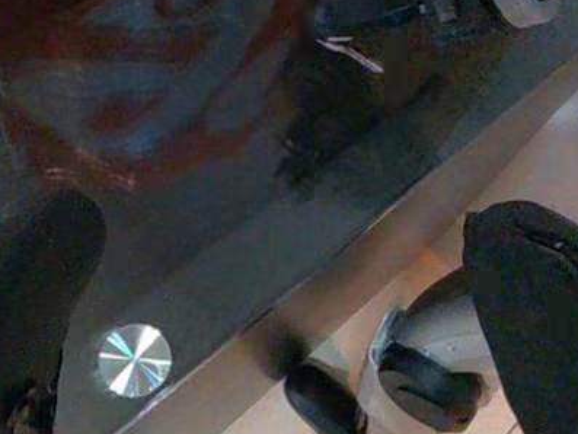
Prompt: distance camera pixel (383, 121)
No need to be exact. Tell me briefly.
Response: Around 31 cm.

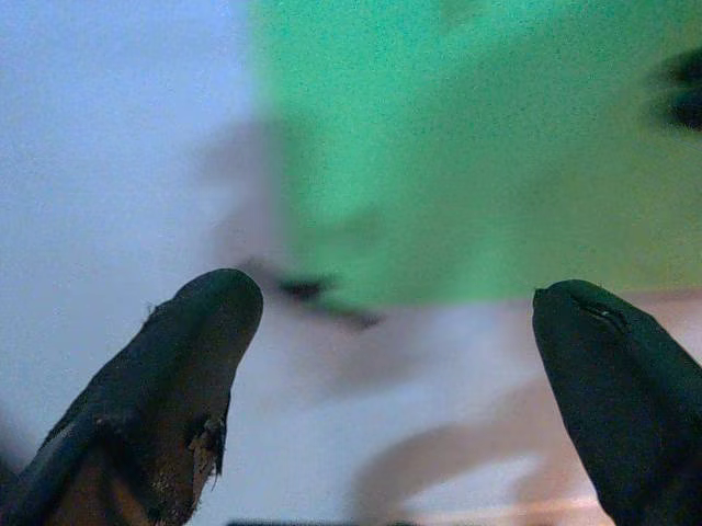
Prompt: distance camera pixel (244, 184)
No need to be exact. Tell me briefly.
Response: Around 29 cm.

